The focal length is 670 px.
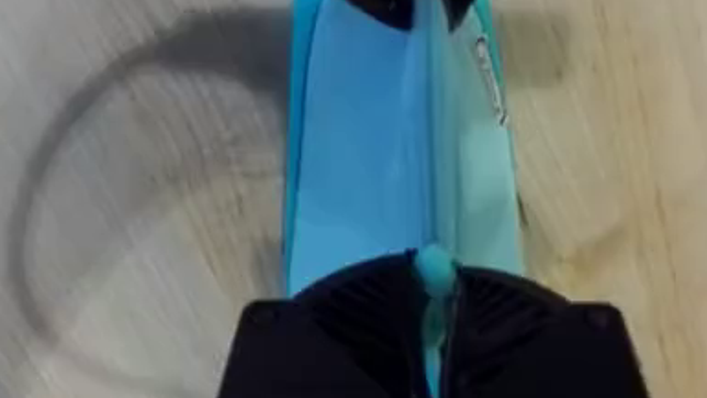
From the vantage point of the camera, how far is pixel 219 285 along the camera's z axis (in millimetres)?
294

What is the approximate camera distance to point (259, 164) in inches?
11.15

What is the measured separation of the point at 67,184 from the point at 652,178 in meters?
0.254

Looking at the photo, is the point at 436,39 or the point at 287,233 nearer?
the point at 436,39

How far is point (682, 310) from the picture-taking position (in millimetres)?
323

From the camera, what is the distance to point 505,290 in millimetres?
160

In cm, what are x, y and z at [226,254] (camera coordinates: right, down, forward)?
(-5.3, 2.3, 29.1)

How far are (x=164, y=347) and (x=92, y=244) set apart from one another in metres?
0.053

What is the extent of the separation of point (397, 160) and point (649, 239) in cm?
16.5

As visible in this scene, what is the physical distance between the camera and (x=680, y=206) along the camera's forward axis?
1.014ft

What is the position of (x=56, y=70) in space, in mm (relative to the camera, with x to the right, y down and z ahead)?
(-111, -48, 268)

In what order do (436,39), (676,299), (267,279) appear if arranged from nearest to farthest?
1. (436,39)
2. (267,279)
3. (676,299)

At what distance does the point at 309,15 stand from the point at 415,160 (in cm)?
8.3

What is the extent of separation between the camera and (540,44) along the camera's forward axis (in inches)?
11.18

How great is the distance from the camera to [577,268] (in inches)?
12.25

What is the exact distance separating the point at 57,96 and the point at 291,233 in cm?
10.2

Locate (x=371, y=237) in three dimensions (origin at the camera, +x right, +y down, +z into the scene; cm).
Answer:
(0.6, 1.3, 22.6)

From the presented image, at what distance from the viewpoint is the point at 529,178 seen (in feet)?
0.977

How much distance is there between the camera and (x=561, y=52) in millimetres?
286

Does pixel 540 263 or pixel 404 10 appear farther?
pixel 540 263

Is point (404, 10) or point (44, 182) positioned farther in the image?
point (44, 182)

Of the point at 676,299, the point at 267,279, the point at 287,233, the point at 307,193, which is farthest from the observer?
the point at 676,299

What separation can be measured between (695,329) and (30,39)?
32.5cm
